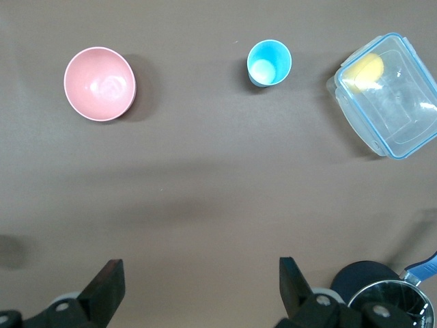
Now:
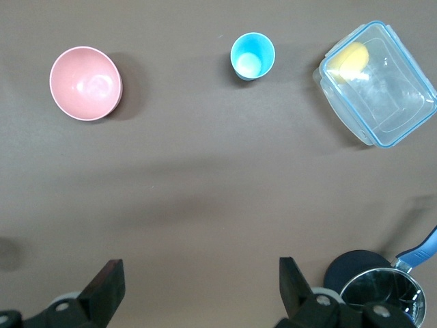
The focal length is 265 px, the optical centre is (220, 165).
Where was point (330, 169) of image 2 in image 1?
[340, 179]
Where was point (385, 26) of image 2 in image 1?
[402, 38]
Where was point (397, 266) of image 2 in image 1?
[405, 279]
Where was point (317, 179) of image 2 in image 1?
[327, 188]
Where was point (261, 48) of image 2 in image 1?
[276, 56]
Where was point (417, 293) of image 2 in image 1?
[425, 307]
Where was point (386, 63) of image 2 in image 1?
[401, 75]
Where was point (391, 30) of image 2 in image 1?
[408, 42]
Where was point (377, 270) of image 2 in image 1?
[386, 282]
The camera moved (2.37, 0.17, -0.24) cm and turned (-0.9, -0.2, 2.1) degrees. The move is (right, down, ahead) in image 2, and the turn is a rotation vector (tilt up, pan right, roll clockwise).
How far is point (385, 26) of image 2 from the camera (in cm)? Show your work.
Match in image 1: (402, 38)
Lens distortion: small
Without the rotation = (402, 38) rotated by (0.9, 0.2, -2.1) degrees = (400, 26)
Shift in x = 400 − 385 = 15 px
Pixels from centre = 400 − 220 = 180 px
Depth = (focal length × move right − pixels from centre × move ahead) / shift = (265 × 2.37 − 180 × (-0.24)) / 15 = (628.05 − (-43.2)) / 15 = 671.25 / 15 = 44.8 cm
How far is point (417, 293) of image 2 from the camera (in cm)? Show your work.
Match in image 1: (425, 307)
Lens distortion: small
Without the rotation = (425, 307) rotated by (0.9, 0.2, -2.1) degrees = (430, 295)
Shift in x = 430 − 417 = 13 px
Pixels from centre = 430 − 220 = 210 px
Depth = (focal length × move right − pixels from centre × move ahead) / shift = (265 × 2.37 − 210 × (-0.24)) / 13 = (628.05 − (-50.4)) / 13 = 678.45 / 13 = 52.2 cm
